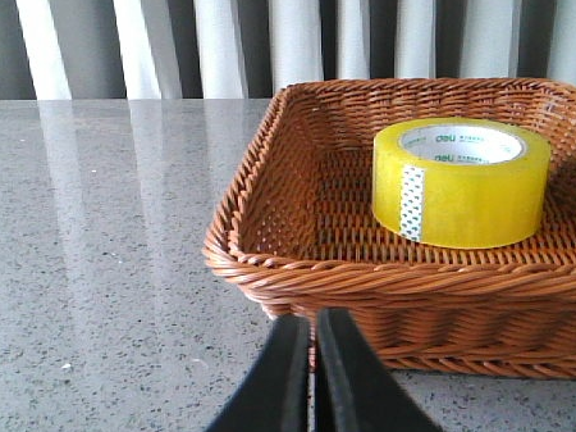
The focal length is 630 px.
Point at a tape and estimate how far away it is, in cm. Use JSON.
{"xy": [460, 182], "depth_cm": 36.6}
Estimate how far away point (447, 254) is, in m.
0.382
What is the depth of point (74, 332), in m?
0.331
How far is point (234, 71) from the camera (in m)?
0.764
